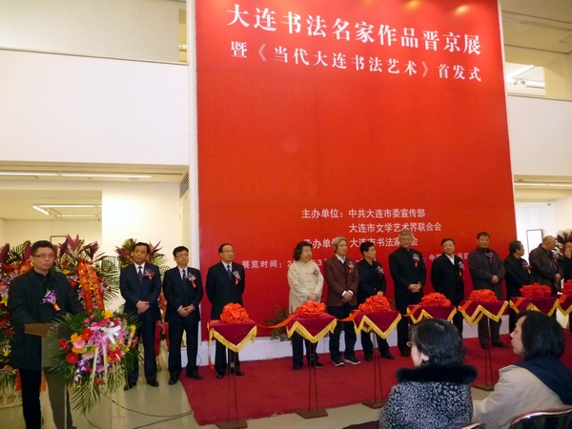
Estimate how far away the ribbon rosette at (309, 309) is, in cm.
448.1
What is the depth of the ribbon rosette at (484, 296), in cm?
513.8
